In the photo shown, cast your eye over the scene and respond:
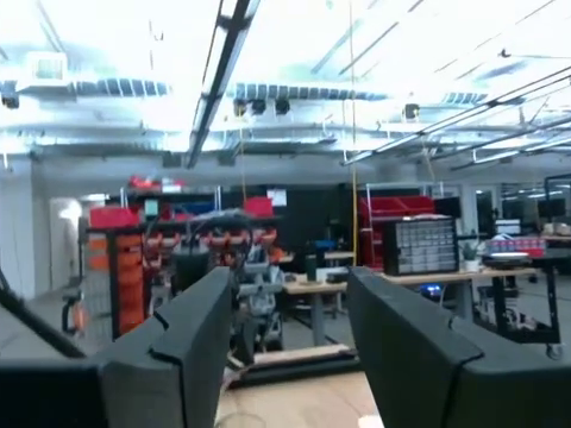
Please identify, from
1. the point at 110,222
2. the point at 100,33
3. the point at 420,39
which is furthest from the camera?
the point at 420,39

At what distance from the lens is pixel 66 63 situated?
3.54 m

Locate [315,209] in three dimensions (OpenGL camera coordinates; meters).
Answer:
(0.362, 0.052, -4.855)

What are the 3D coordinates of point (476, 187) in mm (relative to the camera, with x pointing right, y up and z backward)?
(2670, 378, -5683)

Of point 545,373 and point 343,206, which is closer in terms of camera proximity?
point 545,373

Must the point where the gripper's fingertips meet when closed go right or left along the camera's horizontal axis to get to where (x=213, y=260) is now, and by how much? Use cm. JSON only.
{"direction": "left", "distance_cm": 12.3}

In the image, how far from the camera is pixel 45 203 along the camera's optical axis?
487.9cm

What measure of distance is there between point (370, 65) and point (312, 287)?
2.70 m

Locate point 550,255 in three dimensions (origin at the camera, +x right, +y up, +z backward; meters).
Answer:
(2.140, -0.334, -3.319)

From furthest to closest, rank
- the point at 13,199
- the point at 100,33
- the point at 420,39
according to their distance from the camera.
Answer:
the point at 13,199 > the point at 420,39 > the point at 100,33

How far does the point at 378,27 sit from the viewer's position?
370.2 centimetres

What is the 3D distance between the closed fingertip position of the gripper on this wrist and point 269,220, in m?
2.54

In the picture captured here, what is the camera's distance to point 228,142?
5.12m

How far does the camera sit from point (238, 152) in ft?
17.11

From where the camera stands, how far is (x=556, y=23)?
3.98 m

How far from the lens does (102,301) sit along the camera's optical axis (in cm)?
289.7

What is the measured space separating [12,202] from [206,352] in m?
5.92

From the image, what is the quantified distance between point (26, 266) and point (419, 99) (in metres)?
5.47

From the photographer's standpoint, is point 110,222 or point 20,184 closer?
point 110,222

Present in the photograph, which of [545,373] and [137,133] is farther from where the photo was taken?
[137,133]

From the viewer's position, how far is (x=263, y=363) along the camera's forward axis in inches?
33.86

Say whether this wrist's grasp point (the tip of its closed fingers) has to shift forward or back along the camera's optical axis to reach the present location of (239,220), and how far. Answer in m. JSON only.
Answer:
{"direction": "forward", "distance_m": 2.474}

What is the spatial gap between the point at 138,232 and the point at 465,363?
2.98 m

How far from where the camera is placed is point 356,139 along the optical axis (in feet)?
17.55

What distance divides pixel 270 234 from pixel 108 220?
1214 millimetres

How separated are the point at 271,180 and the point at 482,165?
302.9 centimetres

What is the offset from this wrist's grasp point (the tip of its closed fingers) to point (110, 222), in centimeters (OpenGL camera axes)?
(-130.4, -4.6, -264.1)
